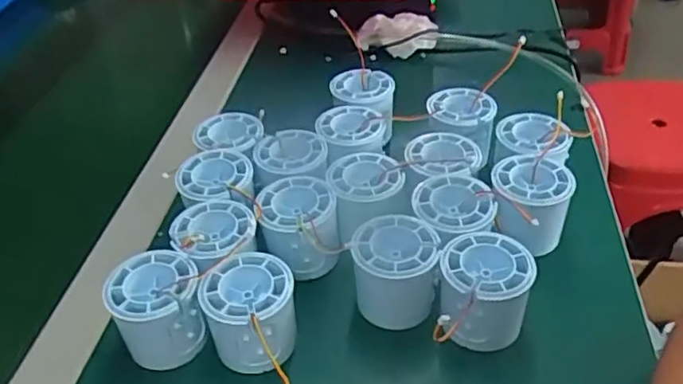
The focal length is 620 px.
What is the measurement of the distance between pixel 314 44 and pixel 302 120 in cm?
9.5

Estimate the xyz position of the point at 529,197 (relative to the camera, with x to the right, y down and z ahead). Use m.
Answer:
(0.125, 0.003, 0.415)

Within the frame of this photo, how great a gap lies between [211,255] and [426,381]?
0.15m

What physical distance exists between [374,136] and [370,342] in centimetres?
16.0

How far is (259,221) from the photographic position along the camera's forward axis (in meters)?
0.41

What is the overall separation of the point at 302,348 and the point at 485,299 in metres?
0.12

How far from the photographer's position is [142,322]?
35.5 centimetres

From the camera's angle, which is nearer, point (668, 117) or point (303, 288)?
point (303, 288)

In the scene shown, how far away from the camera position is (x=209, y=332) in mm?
384

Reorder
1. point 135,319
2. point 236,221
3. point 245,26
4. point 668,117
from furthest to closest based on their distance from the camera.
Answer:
point 668,117 → point 245,26 → point 236,221 → point 135,319

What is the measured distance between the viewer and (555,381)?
1.233 ft

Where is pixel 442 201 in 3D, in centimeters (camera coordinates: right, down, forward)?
(6.8, 0.6, 42.1)

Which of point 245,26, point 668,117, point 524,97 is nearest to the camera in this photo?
point 524,97

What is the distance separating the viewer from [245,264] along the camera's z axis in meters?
0.38

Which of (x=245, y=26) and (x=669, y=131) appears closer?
(x=245, y=26)

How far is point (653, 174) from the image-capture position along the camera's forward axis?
93.4 centimetres

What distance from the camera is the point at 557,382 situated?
14.74 inches

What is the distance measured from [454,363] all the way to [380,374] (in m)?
0.05

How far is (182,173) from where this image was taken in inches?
17.79

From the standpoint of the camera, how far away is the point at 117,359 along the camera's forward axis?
39.0cm

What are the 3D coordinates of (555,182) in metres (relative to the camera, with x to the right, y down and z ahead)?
(0.146, -0.006, 0.426)

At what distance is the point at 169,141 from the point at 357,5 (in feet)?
0.96

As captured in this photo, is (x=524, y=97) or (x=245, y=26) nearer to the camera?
(x=524, y=97)
